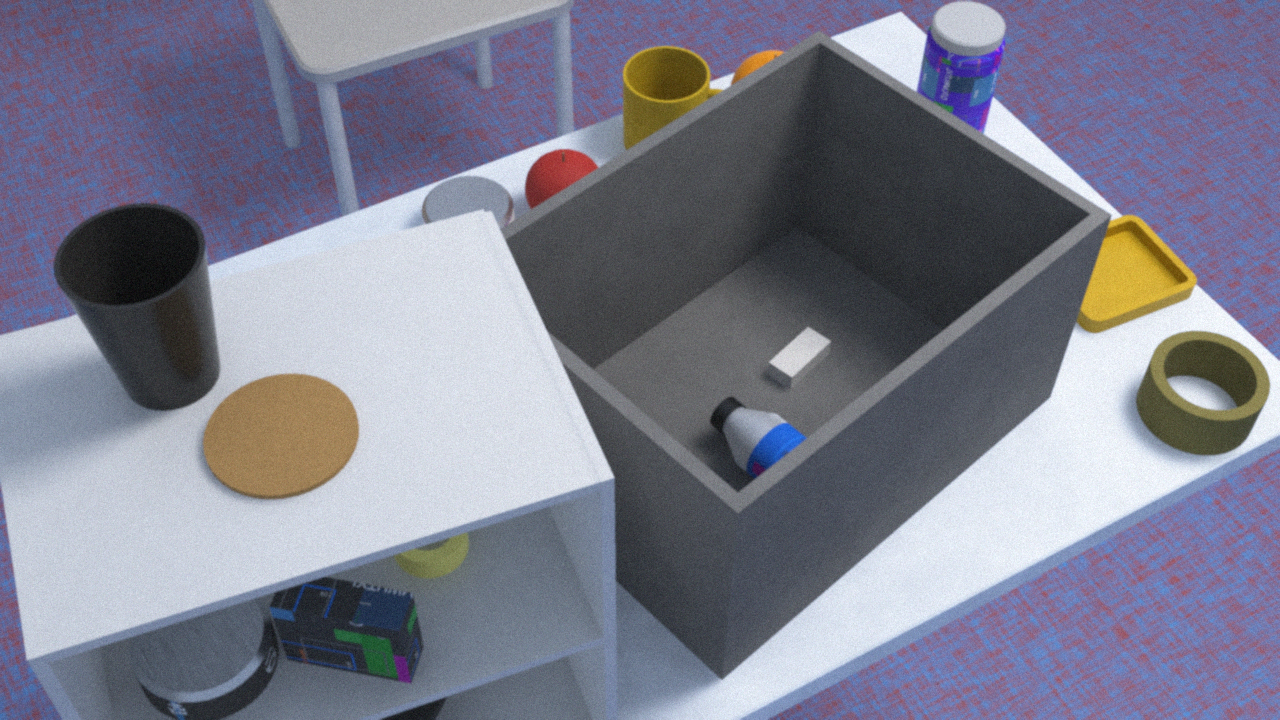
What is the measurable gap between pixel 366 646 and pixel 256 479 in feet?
0.47

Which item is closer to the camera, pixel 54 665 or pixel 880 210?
pixel 54 665

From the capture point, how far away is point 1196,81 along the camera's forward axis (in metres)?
2.93

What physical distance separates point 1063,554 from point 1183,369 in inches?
8.69

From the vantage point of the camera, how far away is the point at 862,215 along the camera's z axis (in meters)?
1.37

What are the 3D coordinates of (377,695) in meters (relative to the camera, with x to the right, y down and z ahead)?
(-0.161, 0.206, 0.942)

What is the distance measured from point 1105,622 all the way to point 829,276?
3.291 ft

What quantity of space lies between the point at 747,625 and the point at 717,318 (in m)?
0.35

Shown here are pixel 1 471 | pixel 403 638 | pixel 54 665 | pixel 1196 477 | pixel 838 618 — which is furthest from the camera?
pixel 1196 477

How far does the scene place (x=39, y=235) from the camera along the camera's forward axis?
264.6 cm

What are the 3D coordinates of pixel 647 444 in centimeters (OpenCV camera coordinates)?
(0.5, 5.6, 102.5)

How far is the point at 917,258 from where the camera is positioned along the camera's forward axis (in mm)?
1340

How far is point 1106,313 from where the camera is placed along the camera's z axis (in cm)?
136.3

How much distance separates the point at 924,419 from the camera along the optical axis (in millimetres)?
1125

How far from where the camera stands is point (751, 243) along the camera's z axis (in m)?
1.41

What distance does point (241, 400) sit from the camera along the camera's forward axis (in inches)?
34.29

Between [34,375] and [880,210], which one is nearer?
[34,375]
